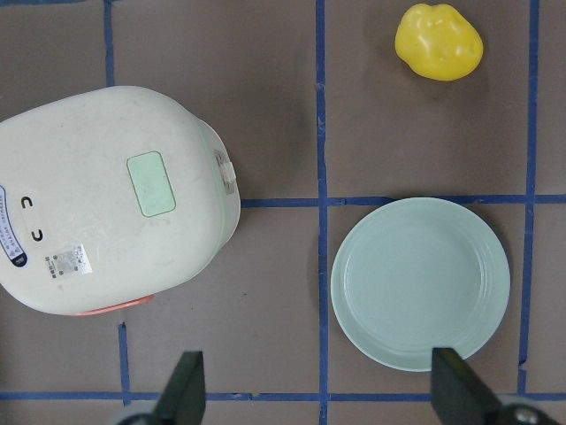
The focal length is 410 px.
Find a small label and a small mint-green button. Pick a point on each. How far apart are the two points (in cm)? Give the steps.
Small label: pixel (69, 263), depth ≈ 30.7 cm
Small mint-green button: pixel (146, 167), depth ≈ 30.0 cm
Difference in the image plane ≈ 9.4 cm
Depth difference = 30.7 - 30.0 = 0.7 cm
Total distance = sqrt(difference in the image plane^2 + depth difference^2) = sqrt(9.4^2 + 0.7^2) = 9.4 cm
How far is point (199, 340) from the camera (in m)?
0.507
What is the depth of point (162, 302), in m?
0.504
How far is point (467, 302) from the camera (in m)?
0.486
